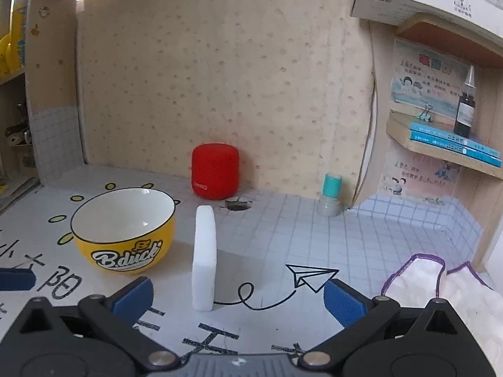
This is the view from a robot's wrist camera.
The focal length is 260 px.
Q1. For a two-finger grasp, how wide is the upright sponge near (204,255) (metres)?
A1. Looks like 0.020 metres.

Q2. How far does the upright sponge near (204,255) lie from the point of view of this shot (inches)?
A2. It's 8.6 inches away.

